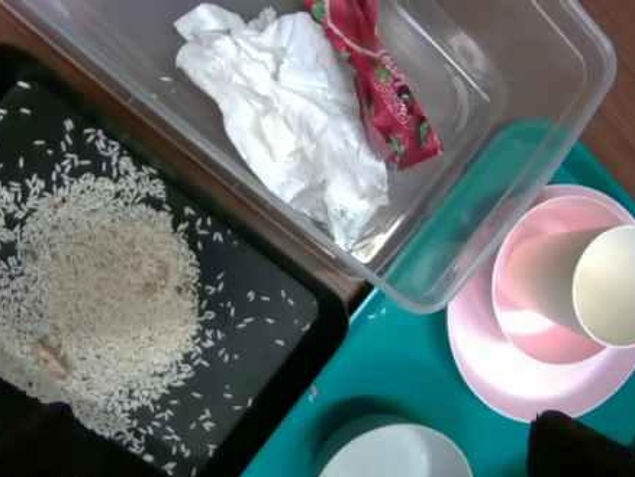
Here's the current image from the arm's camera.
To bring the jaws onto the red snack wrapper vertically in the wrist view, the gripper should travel 1.0 cm up.
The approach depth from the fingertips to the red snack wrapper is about 22.0 cm.
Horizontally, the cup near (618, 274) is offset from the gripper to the right.
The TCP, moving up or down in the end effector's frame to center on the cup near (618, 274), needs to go 6.8 cm down.
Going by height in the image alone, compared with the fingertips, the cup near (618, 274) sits higher.
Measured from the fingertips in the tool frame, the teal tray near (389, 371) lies 6.4 cm to the right, 16.2 cm down and 21.6 cm forward.
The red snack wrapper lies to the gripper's right.
